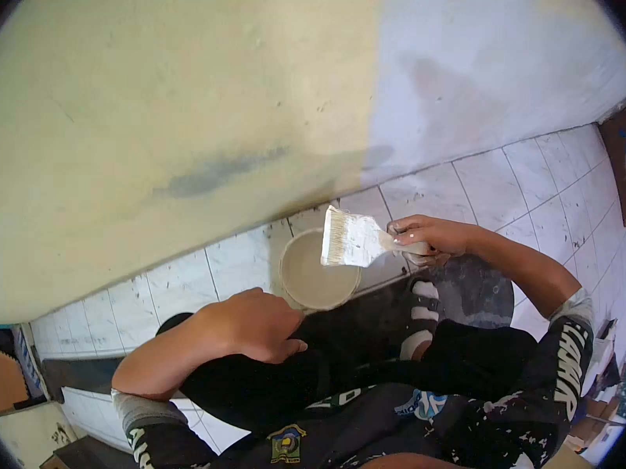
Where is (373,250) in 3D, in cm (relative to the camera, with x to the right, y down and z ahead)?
(8.7, 2.3, 34.0)

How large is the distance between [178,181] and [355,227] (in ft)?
0.914

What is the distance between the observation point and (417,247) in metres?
0.329

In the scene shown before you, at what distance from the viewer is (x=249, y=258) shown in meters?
0.735

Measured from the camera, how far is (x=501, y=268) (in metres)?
0.270

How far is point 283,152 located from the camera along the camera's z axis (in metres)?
0.368

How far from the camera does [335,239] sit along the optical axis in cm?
35.0

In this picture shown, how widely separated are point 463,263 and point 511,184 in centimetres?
44.5

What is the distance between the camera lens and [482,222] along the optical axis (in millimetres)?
687

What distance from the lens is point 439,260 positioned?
0.650 metres

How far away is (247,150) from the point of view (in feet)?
1.068

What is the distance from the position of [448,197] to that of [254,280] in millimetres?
693

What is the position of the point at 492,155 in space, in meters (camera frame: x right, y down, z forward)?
(0.719, -0.314, 0.725)

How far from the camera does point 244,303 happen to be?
24.1 cm

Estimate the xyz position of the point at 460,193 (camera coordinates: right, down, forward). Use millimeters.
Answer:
(512, -142, 712)

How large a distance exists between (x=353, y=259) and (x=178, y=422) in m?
0.336
